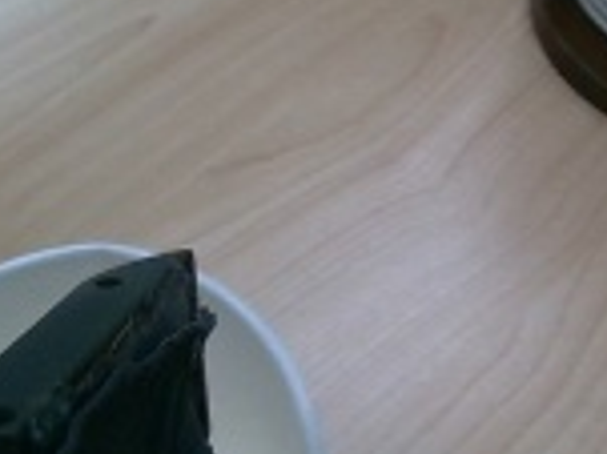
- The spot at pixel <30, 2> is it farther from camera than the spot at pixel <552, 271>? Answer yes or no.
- Yes
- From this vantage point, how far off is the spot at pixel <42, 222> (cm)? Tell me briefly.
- Roughly 25.6 cm from the viewpoint.
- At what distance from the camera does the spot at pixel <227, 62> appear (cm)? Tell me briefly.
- It's roughly 28.8 cm from the lens.
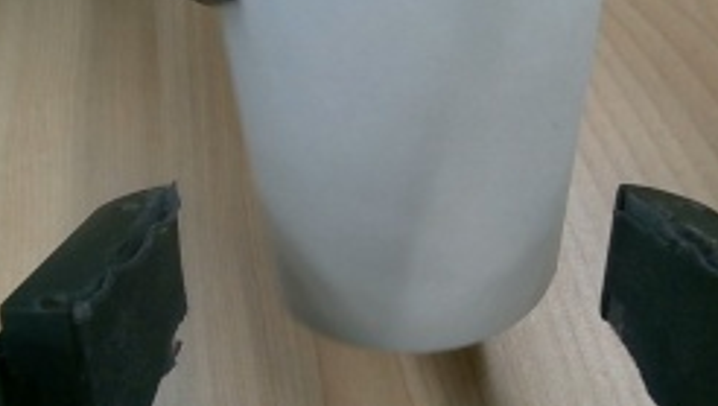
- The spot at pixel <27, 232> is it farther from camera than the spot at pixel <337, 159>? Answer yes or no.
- Yes
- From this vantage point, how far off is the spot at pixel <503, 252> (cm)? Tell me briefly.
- Roughly 11.2 cm from the viewpoint.
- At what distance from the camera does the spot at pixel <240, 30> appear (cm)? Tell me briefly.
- It's roughly 9.9 cm from the lens.
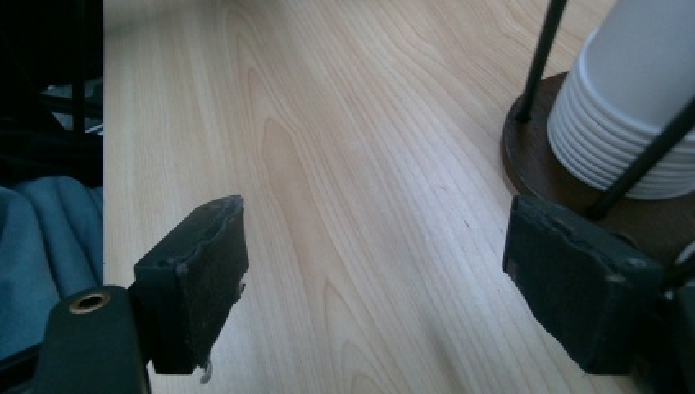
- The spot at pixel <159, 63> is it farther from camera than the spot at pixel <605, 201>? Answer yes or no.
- Yes
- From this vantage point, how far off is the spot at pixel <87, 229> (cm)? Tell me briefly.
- Roughly 25.6 cm from the viewpoint.
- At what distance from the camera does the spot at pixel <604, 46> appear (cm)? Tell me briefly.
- It's roughly 14.0 cm from the lens.
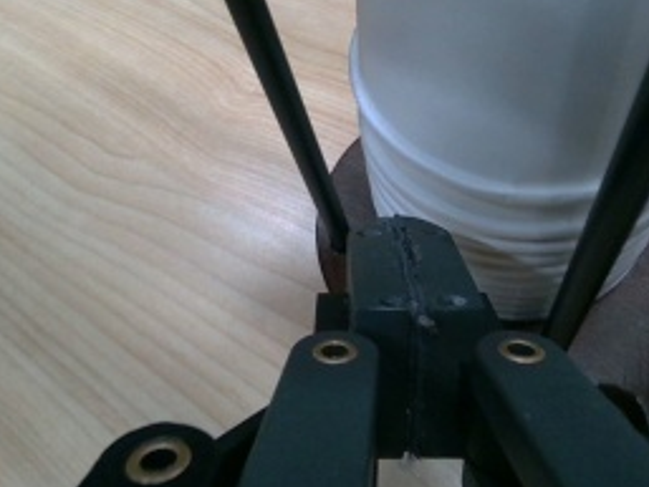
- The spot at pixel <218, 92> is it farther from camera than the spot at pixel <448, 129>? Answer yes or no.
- Yes
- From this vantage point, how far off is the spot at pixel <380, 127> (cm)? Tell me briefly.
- Roughly 10.8 cm from the viewpoint.
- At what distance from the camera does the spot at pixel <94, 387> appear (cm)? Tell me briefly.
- It's roughly 16.8 cm from the lens.
